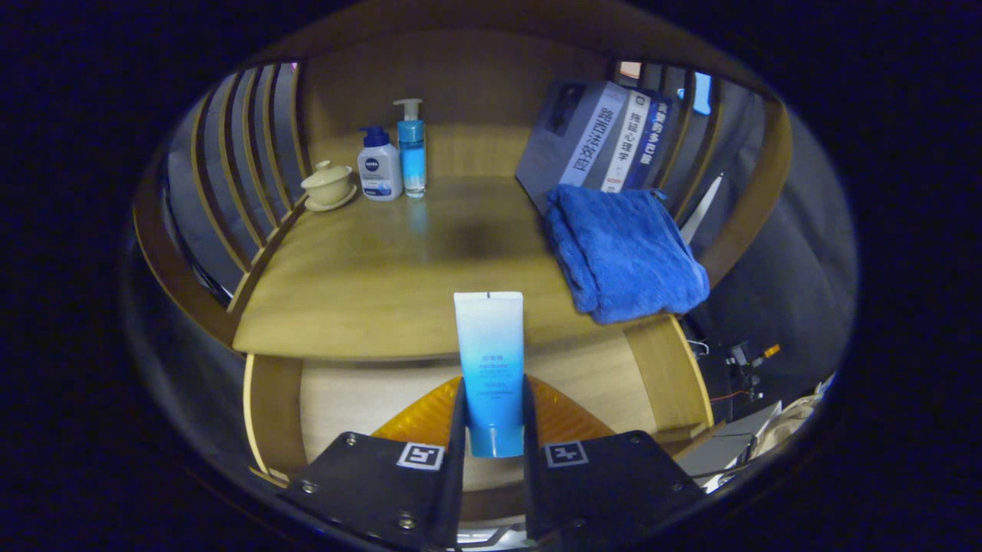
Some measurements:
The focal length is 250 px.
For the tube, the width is 3.3 cm.
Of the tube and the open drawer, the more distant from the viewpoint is the open drawer.
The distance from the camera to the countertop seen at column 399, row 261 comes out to 26.0 cm.
